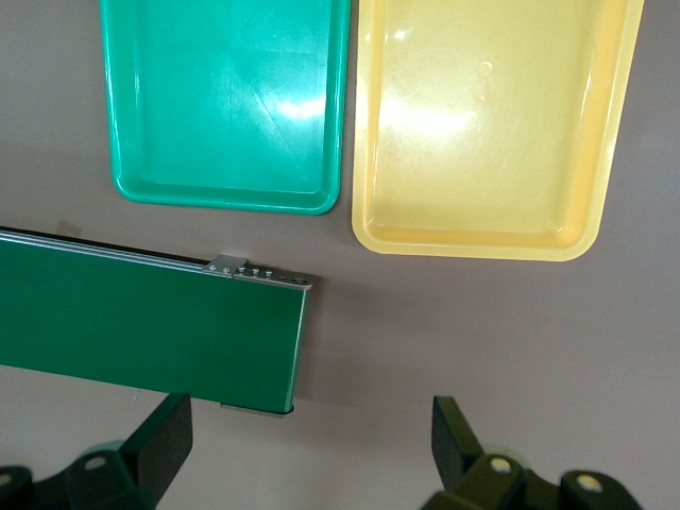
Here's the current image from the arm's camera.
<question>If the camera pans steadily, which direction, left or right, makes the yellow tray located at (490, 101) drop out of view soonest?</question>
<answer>left</answer>
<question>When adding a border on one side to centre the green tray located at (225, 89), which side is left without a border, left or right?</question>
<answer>right</answer>
